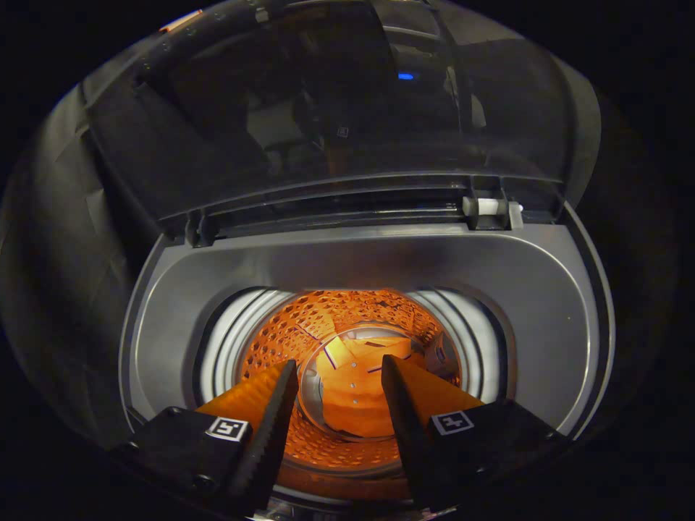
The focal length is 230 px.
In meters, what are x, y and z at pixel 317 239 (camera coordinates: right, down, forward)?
(-0.021, -0.017, 0.159)

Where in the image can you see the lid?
(330, 108)

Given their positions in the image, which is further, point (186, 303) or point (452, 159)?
point (186, 303)

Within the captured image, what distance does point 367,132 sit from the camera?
0.396ft

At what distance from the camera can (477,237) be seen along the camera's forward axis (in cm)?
12.9

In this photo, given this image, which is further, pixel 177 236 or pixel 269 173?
pixel 177 236

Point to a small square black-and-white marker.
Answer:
(227,428)

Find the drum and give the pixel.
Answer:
(330, 318)

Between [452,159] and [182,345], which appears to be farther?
[182,345]

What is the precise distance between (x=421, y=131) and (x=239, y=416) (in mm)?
194

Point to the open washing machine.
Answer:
(366, 268)

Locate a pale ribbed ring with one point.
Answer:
(229, 340)

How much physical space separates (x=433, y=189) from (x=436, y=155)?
2.9 cm

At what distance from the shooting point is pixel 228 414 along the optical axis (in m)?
0.068

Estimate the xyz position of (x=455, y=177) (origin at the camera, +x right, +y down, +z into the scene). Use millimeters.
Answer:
(73, -63, 135)

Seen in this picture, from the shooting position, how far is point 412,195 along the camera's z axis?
0.504 feet

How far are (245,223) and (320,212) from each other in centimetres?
7.1

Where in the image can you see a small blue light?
(405, 76)

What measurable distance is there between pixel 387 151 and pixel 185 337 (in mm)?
246

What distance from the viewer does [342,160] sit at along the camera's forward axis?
0.139 metres

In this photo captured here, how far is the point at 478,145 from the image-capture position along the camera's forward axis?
11.1cm

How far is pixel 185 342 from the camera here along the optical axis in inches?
6.63

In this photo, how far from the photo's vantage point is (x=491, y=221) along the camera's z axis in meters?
0.128
